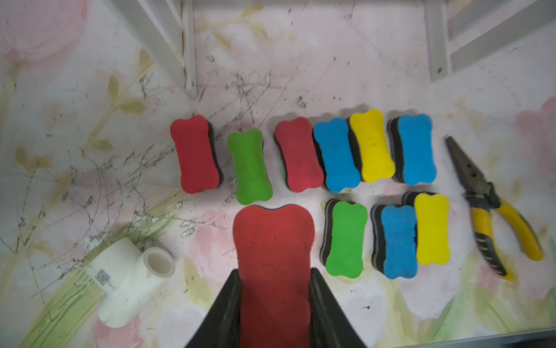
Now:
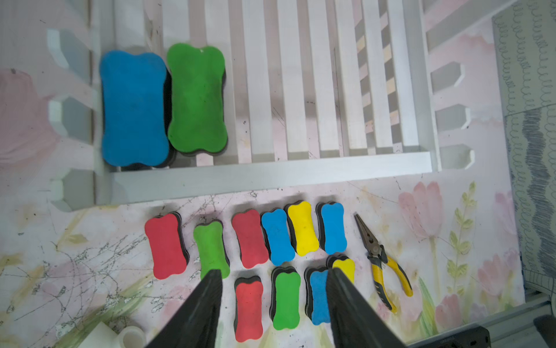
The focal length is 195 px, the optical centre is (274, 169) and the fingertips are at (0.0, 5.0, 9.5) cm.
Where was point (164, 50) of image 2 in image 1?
out of view
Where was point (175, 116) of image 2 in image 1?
out of view
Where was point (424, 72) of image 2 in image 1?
out of view
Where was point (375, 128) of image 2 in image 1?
out of view
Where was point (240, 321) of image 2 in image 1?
[282, 260]
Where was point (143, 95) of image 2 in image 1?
out of view
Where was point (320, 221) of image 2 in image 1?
[394, 141]
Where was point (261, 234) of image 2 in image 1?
[313, 149]
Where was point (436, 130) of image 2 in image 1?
out of view
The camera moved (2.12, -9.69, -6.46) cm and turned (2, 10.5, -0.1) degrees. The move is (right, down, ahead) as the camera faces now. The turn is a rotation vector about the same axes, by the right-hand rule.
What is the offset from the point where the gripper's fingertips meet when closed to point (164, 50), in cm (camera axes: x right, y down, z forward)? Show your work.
Match in image 1: out of view, so can't triangulate
Estimated depth ≈ 14.9 cm
Right of the camera ≈ -8.4 cm
Down from the camera ≈ -8.5 cm
From the fingertips = (right, down, depth) − fingertips = (-8.4, -8.5, 14.9) − (0.0, 5.0, 9.5) = (-8.4, -13.5, 5.4) cm
Between the fingers? no
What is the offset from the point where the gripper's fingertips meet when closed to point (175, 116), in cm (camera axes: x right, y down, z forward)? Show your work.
Match in image 1: out of view, so can't triangulate
Estimated depth ≈ 12.9 cm
Right of the camera ≈ -6.5 cm
Down from the camera ≈ -3.3 cm
From the fingertips = (right, down, depth) − fingertips = (-6.5, -3.3, 12.9) − (0.0, 5.0, 9.5) = (-6.5, -8.3, 3.4) cm
Between the fingers? no
